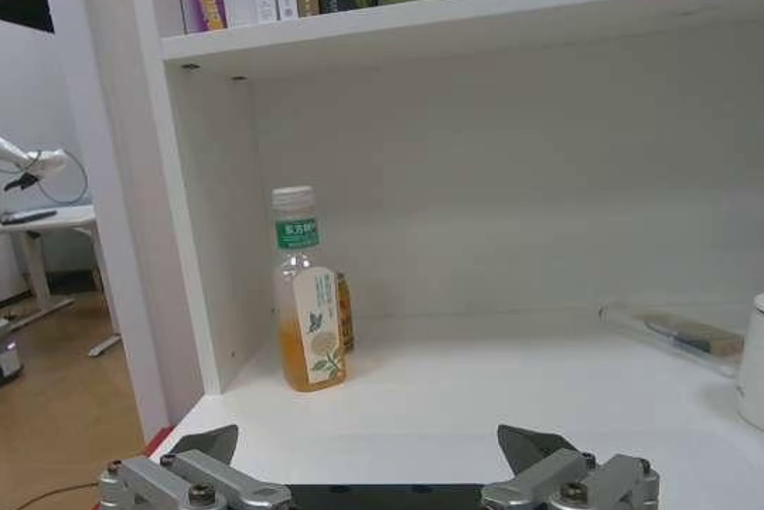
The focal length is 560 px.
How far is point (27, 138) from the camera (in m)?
4.498
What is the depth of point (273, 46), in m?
0.480
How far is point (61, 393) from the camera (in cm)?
258.2
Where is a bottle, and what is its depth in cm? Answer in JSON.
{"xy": [304, 285], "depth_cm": 54.0}
